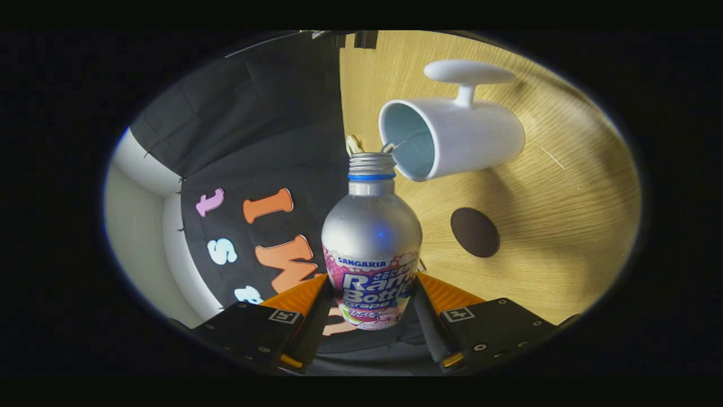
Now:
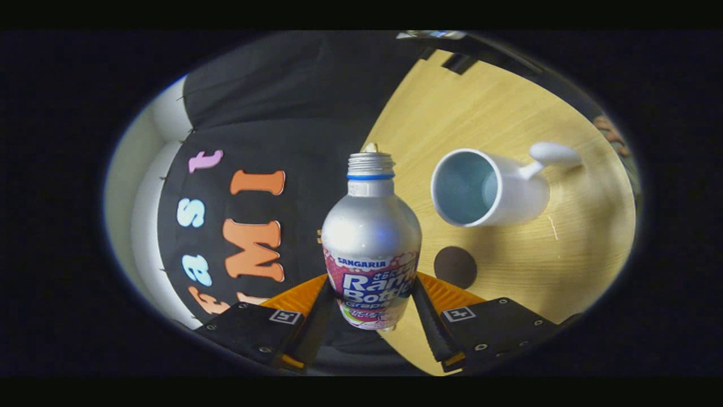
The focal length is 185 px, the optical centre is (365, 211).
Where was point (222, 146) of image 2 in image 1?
[218, 184]
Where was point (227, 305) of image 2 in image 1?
hidden
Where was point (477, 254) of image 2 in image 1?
[487, 210]
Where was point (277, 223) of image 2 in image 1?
[301, 236]
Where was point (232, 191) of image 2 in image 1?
[249, 220]
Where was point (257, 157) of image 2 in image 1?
[257, 184]
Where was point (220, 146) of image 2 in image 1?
[216, 185]
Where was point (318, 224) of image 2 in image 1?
hidden
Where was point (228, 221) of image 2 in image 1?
[258, 249]
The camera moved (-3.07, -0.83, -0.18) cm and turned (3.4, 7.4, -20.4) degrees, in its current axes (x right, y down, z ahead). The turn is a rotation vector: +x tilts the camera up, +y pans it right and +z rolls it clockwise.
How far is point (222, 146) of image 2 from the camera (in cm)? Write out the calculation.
Match in image 1: (218, 184)
Lens distortion: too large to triangulate
Estimated depth ≈ 53.9 cm
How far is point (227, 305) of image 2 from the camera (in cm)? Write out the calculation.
Match in image 1: hidden, so can't triangulate
Estimated depth ≈ 51.9 cm
